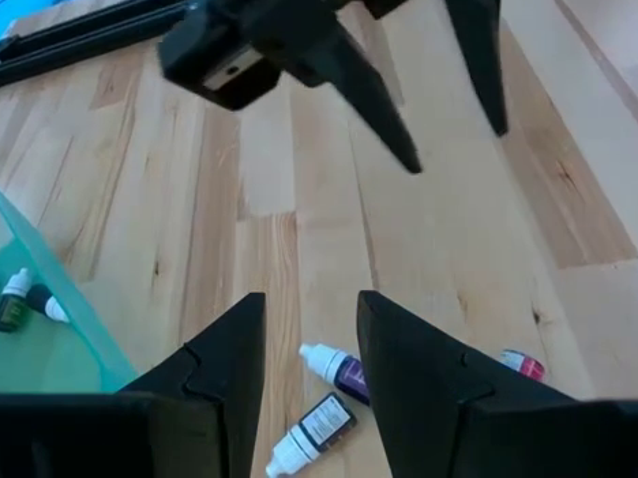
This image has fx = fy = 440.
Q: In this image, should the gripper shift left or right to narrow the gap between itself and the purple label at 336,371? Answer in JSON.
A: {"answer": "right"}
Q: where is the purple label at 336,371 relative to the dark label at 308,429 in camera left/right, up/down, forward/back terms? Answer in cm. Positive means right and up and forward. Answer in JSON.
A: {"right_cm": 1.4, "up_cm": 2.4, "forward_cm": 1.3}
